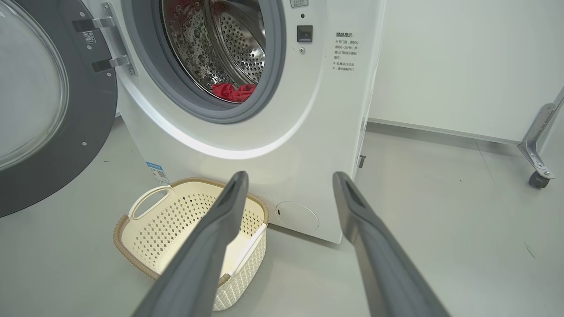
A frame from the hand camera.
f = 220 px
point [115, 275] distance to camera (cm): 48
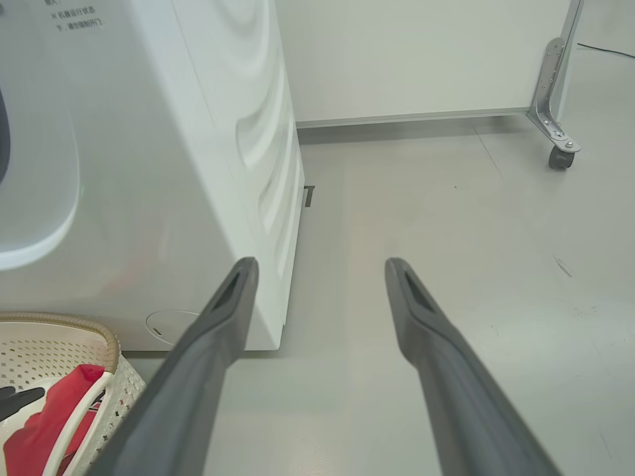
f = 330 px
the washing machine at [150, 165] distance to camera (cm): 24
